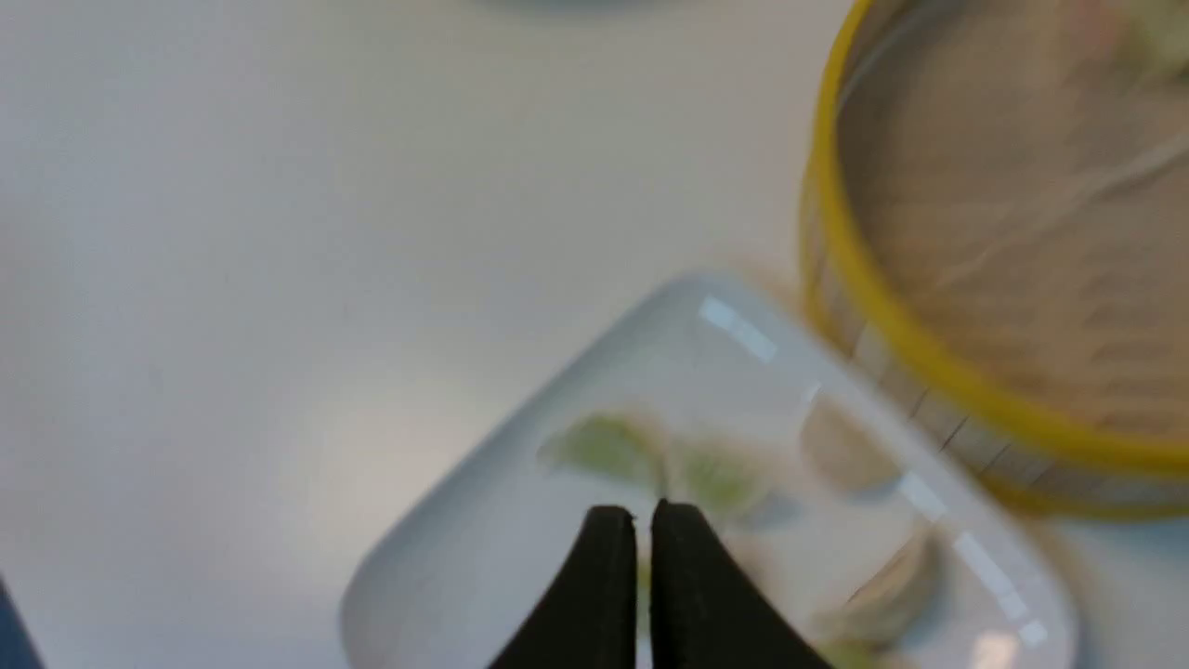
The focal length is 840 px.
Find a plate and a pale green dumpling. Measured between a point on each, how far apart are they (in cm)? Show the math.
Plate: at (708, 363), depth ≈ 40.7 cm
Pale green dumpling: at (605, 449), depth ≈ 39.9 cm
Offset in the image plane ≈ 6.4 cm
Depth offset = 40.7 - 39.9 = 0.8 cm
Distance = √(offset in the image plane² + depth offset²) = √(6.4² + 0.8²) = 6.4 cm
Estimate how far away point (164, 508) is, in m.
0.43
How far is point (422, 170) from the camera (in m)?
0.50
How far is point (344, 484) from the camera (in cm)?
42.5
